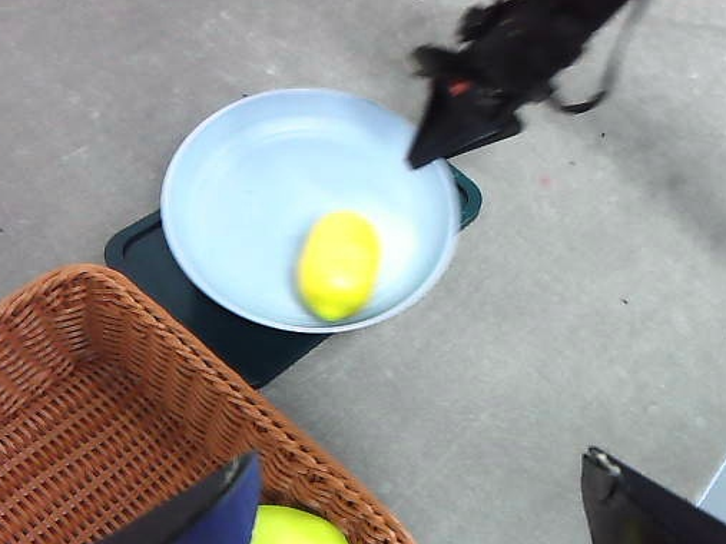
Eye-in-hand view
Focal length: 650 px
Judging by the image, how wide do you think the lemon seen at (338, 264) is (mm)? Approximately 57 millimeters.
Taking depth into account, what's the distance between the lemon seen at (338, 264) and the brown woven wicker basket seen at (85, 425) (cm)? The distance is about 18.9 centimeters.
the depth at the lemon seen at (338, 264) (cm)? About 44.3 centimeters.
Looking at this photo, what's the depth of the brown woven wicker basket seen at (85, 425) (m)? Maybe 0.408 meters.
